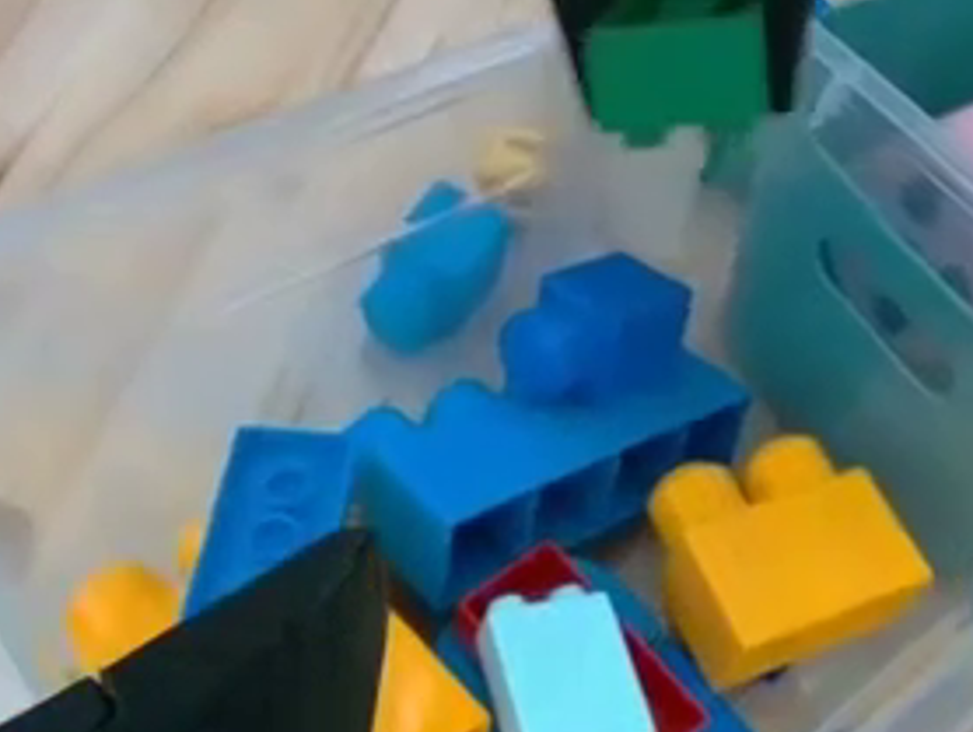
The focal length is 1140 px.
The z-distance from the camera to the yellow brick @ (x=792, y=551) is 32 cm.
The yellow brick @ (x=792, y=551) measures 7 cm across.
